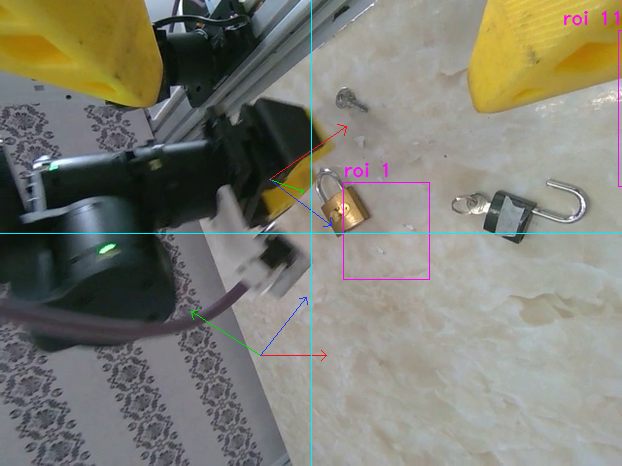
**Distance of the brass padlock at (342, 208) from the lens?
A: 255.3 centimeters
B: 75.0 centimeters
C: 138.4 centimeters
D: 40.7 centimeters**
D

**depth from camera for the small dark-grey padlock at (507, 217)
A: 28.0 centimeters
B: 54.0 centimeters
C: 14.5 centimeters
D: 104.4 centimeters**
A

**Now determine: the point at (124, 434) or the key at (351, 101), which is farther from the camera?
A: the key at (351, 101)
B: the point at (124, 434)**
B

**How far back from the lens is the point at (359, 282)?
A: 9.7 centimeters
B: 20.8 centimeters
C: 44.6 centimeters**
C

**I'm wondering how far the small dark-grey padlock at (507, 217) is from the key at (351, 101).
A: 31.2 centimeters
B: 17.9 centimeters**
B

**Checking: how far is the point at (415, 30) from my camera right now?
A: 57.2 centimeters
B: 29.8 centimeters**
B

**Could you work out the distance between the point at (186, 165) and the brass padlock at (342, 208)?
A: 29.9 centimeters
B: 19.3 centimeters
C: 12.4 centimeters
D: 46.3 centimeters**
B

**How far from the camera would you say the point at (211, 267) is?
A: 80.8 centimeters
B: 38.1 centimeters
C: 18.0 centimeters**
A

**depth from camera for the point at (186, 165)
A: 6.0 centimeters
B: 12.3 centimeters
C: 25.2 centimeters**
C

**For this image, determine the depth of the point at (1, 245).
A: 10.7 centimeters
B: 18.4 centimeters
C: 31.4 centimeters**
B

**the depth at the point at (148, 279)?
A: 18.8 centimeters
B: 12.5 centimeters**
A

